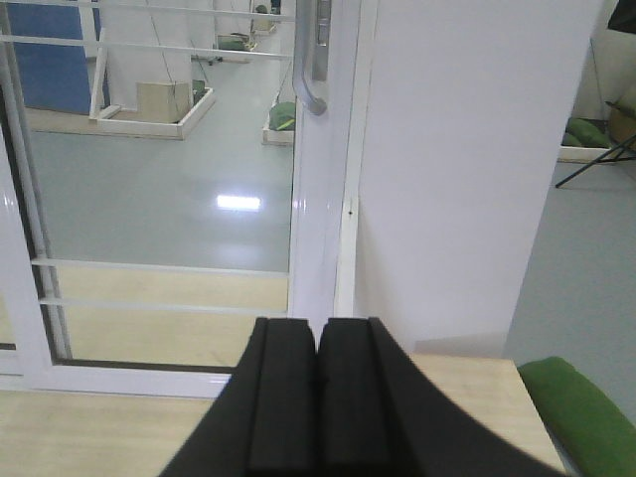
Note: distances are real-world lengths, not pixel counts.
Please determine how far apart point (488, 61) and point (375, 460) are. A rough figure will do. About 39 in.
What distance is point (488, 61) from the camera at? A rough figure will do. 37 in.
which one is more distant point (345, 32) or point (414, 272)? That's point (414, 272).
